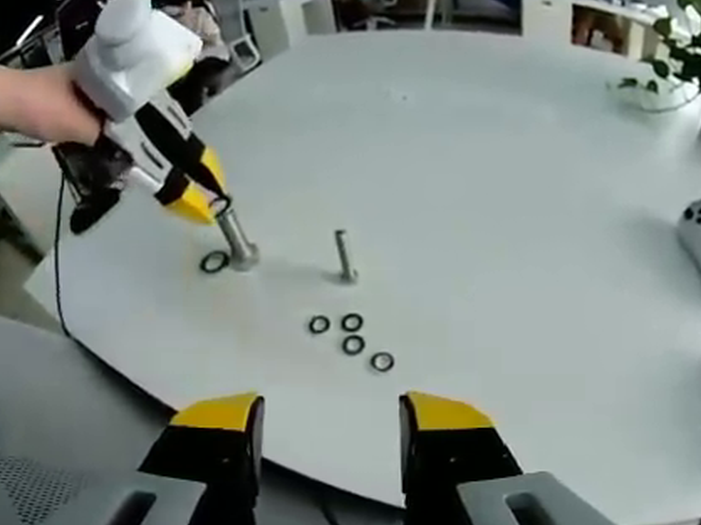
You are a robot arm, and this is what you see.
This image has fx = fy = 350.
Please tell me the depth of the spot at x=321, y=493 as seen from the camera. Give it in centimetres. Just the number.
21.0
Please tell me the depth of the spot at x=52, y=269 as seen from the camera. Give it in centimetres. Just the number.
42.1
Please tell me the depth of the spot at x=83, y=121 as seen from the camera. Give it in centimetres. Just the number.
18.2
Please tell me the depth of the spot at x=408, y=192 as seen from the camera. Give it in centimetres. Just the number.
40.8
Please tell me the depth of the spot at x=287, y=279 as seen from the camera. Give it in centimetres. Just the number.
34.5
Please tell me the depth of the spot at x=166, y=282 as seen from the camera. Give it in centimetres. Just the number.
36.5
